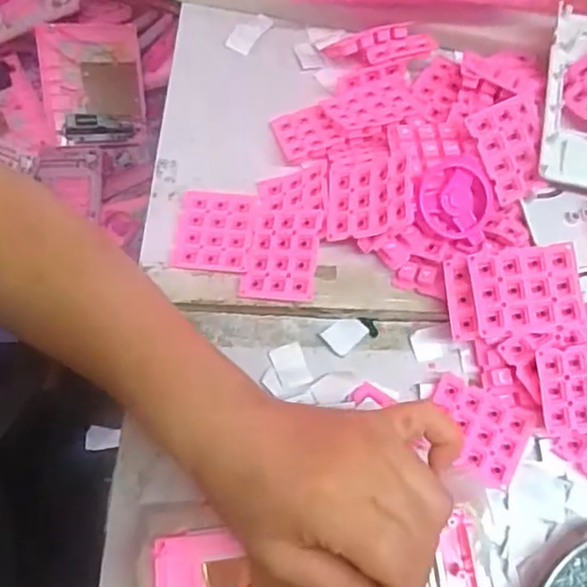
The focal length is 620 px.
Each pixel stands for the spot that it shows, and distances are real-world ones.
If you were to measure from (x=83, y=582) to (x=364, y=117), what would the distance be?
1.202 ft

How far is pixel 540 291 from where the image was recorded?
1.176 feet

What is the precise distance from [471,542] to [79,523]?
26.0 cm

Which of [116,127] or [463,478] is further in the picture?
[116,127]

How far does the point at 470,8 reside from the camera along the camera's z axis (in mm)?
469

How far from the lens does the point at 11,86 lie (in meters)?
0.892

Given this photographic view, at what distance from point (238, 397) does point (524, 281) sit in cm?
18.1

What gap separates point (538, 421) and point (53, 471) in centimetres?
32.5

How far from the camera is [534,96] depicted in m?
0.404

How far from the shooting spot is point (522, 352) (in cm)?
36.9

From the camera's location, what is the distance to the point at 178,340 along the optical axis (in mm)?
321

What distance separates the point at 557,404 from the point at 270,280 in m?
0.186

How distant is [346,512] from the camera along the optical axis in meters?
0.247

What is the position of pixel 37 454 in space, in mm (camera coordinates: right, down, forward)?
(-180, 113, 436)

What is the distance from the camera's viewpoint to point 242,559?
1.088 feet

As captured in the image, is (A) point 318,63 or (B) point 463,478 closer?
(B) point 463,478

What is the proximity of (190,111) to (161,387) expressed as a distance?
0.872 feet

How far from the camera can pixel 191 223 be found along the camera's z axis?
0.424 metres

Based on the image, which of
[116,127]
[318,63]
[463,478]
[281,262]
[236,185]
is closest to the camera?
[463,478]

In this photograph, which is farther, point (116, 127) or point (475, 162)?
point (116, 127)

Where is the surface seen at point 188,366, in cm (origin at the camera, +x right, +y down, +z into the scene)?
(-5.2, 3.6, 30.8)

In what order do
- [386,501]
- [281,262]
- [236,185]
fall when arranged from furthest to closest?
[236,185]
[281,262]
[386,501]

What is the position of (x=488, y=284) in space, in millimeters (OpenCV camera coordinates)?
(115, -6, 366)
